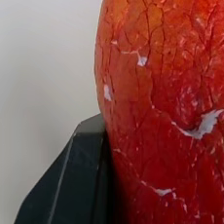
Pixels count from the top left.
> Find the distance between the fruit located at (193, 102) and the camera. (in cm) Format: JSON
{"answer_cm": 6.2}
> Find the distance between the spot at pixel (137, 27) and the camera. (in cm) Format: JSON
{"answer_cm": 6.9}
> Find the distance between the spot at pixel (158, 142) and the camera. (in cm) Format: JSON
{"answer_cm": 6.4}
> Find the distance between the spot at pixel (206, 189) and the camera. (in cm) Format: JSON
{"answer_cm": 6.1}
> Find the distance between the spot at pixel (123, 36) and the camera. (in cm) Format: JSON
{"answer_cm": 7.1}
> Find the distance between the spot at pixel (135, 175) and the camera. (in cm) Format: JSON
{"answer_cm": 6.5}
